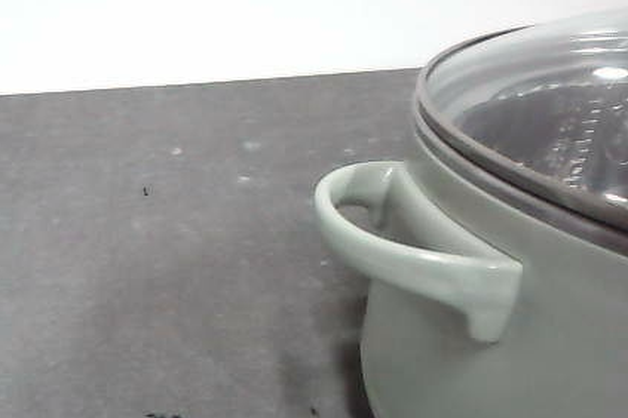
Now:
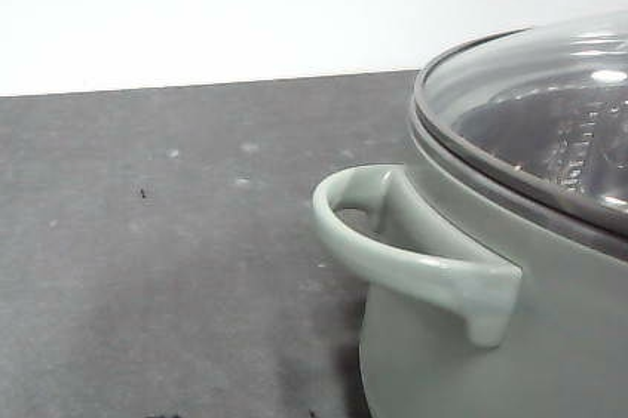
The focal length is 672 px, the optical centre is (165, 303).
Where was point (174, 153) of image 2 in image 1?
[176, 151]
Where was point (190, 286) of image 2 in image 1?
[192, 284]
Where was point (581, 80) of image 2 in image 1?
[583, 78]
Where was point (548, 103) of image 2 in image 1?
[550, 100]
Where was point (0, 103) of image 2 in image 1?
[3, 101]
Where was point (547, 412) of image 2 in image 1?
[547, 408]
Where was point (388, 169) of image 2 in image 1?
[390, 166]
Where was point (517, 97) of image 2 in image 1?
[519, 94]
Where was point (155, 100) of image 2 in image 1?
[157, 98]
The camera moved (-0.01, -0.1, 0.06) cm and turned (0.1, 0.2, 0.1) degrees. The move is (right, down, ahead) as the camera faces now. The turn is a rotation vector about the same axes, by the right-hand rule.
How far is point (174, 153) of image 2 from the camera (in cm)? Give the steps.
In image 1: (176, 151)
Lens distortion: small
Without the rotation = (176, 151) rotated by (-0.1, -0.2, -0.1) degrees = (173, 152)
Disparity in x = 173 − 174 = -1 px, too small to triangulate
Depth by eye ≈ 57.2 cm
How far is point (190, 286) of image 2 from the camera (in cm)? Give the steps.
In image 1: (192, 284)
Lens distortion: small
Without the rotation = (192, 284) rotated by (-0.1, -0.2, -0.1) degrees = (190, 285)
Disparity in y = 285 − 286 = -1 px, too small to triangulate
Depth by eye ≈ 39.0 cm
